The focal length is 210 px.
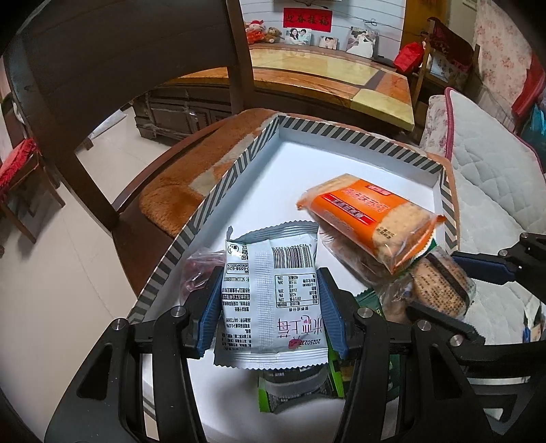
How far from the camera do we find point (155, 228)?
22.8 centimetres

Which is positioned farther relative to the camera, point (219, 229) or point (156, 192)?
point (156, 192)

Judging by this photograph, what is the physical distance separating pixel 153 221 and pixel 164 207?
23mm

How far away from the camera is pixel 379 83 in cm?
55.9

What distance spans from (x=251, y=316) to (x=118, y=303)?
2.757ft

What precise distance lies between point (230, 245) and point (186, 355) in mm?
62

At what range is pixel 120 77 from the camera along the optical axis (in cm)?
16.4

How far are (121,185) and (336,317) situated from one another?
1.294 meters

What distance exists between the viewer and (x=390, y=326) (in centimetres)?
7.0

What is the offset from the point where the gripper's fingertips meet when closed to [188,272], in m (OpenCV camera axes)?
(-0.069, 0.006, 0.035)

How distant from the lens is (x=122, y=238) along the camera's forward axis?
0.740 feet

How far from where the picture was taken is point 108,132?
4.812 ft

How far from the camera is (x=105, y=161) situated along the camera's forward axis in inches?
45.72

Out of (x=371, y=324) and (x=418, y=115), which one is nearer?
(x=371, y=324)

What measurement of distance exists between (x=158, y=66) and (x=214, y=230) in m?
0.248

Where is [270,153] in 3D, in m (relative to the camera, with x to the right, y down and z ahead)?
(-0.001, -0.088, 0.252)

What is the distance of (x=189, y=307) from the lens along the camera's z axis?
0.081m

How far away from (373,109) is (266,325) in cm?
50.6

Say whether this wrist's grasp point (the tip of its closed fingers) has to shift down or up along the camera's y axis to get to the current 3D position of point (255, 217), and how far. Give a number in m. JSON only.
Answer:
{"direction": "up", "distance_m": 0.041}

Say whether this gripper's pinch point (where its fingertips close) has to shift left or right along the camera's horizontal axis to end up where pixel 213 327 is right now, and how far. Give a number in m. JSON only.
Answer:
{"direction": "left", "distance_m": 0.025}

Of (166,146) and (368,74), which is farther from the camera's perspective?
(166,146)

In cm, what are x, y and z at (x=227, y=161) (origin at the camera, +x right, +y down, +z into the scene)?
(-5.9, -8.5, 27.3)

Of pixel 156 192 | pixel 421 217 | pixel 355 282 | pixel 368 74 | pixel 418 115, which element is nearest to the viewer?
pixel 421 217

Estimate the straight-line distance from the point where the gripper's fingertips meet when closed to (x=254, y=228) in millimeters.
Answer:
81

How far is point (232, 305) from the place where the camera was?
97 mm

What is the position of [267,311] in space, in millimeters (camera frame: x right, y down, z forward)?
(-2, 43, 97)

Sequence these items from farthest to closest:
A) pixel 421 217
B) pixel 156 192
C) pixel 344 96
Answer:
pixel 344 96, pixel 156 192, pixel 421 217
